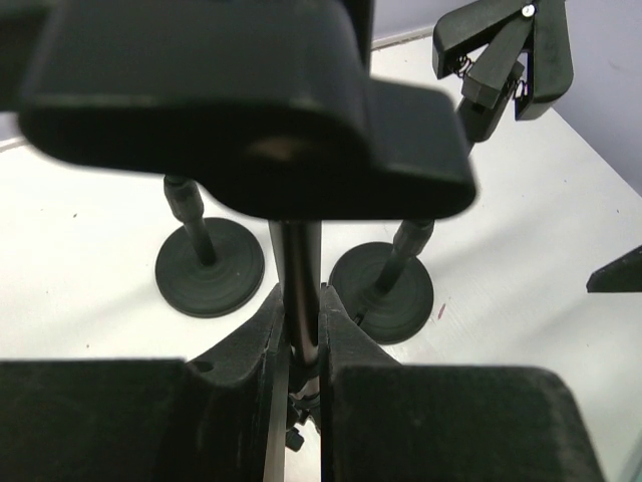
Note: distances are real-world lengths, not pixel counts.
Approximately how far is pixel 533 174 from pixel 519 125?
0.285 feet

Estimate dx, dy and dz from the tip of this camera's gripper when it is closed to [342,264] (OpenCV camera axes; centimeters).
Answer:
(2.6, 0.1, 26.3)

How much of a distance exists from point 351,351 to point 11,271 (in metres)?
0.45

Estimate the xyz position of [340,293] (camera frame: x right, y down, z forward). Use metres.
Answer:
(0.017, 0.048, 0.397)

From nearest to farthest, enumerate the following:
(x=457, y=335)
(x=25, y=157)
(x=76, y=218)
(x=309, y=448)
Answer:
(x=309, y=448), (x=457, y=335), (x=76, y=218), (x=25, y=157)

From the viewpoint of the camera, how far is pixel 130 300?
1.278 feet

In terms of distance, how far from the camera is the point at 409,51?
1.985ft

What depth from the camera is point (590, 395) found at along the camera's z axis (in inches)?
14.98

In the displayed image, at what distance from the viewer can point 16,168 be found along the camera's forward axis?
0.45m

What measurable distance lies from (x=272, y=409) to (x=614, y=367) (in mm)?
443

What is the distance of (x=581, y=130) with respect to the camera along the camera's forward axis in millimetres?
568

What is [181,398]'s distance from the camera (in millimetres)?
42

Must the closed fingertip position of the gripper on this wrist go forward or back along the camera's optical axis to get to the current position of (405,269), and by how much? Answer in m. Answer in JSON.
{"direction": "forward", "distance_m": 0.263}

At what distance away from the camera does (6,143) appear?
1.533 ft

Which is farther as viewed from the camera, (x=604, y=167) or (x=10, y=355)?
(x=604, y=167)

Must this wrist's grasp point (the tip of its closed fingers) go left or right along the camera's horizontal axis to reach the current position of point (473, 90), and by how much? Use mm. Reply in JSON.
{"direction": "right", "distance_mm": 66}

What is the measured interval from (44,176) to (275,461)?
1.604 ft

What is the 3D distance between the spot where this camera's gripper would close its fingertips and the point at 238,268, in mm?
261

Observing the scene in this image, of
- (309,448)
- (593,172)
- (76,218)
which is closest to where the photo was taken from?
(309,448)

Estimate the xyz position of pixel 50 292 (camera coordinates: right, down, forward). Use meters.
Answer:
(-0.272, 0.047, 0.387)

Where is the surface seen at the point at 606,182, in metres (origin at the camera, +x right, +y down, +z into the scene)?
(0.372, -0.083, 0.511)

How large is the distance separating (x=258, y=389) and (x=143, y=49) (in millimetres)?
58

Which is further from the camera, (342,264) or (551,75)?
(342,264)

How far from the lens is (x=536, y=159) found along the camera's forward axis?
0.52 m

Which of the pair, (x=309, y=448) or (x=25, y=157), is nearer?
(x=309, y=448)

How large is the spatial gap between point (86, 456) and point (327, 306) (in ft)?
0.30

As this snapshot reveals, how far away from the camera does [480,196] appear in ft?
1.59
